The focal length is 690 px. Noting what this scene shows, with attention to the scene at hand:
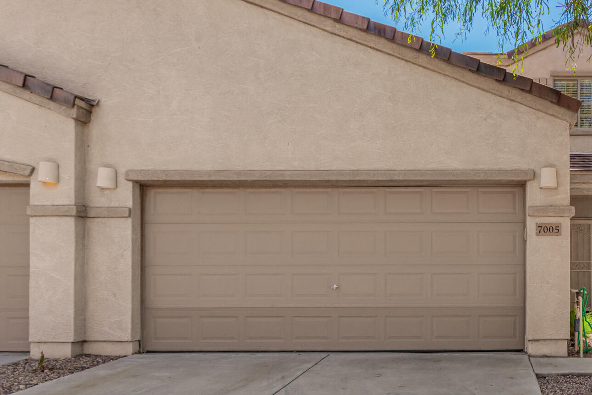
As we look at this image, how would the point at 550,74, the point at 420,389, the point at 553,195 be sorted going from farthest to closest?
1. the point at 550,74
2. the point at 553,195
3. the point at 420,389

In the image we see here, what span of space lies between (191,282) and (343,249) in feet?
7.28

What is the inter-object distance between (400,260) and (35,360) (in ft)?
16.9

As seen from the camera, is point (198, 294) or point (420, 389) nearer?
point (420, 389)

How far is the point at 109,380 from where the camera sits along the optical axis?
8.04 m

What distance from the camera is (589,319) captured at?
1028cm

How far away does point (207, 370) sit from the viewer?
852 centimetres

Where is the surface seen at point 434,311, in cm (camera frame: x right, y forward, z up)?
(194, 967, -159)

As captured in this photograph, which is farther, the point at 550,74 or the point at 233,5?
the point at 550,74

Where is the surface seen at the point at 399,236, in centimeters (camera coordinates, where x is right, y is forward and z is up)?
(146, 974, -55)

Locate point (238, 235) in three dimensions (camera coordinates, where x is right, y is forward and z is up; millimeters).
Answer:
(-824, 9865, -543)

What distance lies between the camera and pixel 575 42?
50.9ft

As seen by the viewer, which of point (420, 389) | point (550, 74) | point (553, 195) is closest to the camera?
point (420, 389)

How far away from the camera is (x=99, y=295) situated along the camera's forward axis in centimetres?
961

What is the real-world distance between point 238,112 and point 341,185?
1.77 meters

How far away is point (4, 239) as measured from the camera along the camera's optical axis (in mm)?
9838

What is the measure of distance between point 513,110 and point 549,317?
2.80m

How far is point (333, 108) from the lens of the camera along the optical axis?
9.43 meters

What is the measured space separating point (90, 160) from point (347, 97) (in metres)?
3.70

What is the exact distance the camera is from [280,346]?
9817mm

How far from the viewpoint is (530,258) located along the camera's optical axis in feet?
30.4

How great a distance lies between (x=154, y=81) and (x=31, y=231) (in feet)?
8.66

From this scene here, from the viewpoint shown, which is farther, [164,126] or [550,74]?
[550,74]
